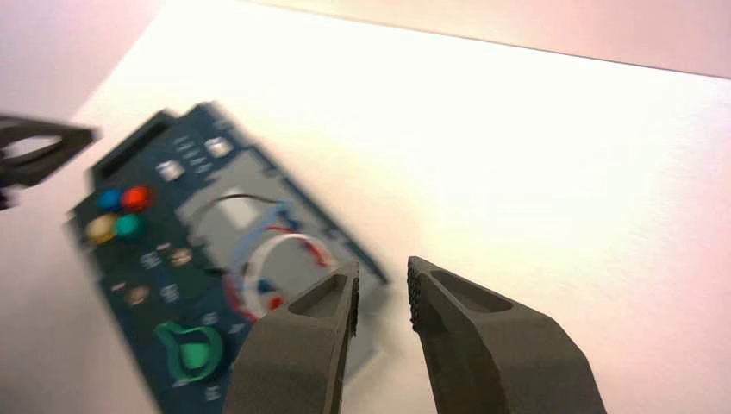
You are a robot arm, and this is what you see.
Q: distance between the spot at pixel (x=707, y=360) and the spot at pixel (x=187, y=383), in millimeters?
429 millimeters.
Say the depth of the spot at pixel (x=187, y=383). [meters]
0.300 meters.
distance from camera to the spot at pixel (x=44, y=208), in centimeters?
54.4 centimeters.
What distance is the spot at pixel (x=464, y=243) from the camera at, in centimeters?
38.4 centimeters.
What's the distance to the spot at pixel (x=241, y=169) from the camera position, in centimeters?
37.9 centimeters.
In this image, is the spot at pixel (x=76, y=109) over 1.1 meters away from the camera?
No.
